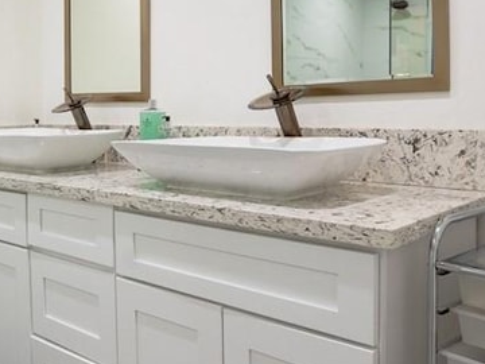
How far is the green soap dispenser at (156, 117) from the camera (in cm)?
207.2
